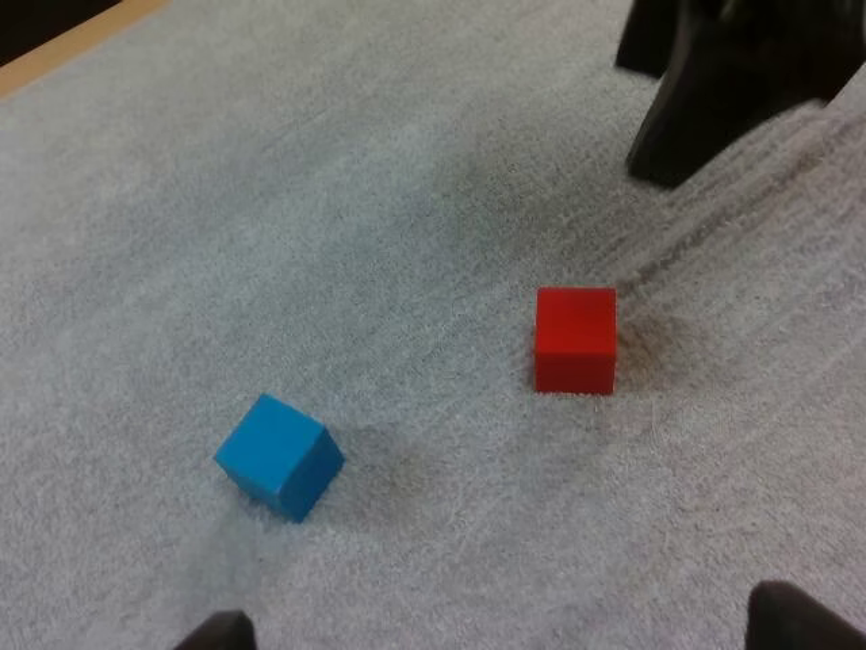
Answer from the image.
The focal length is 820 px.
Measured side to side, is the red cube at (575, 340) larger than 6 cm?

no

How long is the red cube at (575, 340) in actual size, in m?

0.042 m

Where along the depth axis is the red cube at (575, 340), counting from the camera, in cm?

29.4 cm

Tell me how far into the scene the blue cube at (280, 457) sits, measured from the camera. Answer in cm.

28.8 cm

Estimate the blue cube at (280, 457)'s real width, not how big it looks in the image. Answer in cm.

4.0 cm

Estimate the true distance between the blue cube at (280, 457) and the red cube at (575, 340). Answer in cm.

11.2 cm

